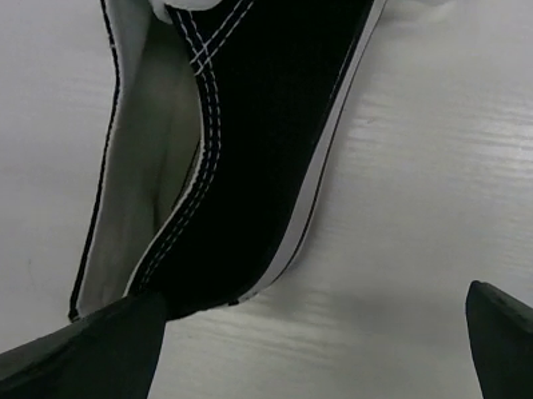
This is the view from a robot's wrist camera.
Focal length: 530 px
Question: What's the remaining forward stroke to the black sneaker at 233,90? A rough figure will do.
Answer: The black sneaker at 233,90: 0.04 m.

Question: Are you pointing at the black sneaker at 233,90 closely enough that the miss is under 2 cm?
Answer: no

